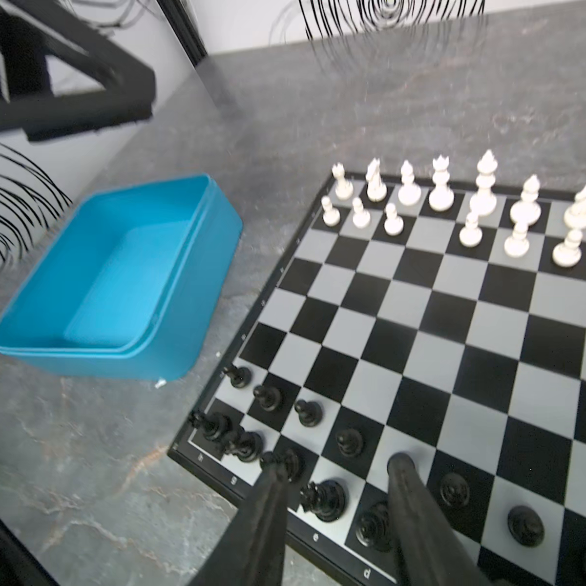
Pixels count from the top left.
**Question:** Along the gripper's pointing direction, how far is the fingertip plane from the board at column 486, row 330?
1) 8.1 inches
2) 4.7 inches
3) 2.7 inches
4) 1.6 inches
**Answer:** 2

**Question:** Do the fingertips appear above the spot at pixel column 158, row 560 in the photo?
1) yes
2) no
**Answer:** 1

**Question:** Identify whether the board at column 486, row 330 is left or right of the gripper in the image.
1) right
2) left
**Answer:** 1

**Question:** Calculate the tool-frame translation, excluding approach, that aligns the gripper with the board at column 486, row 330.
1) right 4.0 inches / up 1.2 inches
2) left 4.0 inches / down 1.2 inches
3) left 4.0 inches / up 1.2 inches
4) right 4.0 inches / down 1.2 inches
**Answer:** 4

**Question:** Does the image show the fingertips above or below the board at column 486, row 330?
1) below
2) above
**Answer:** 1

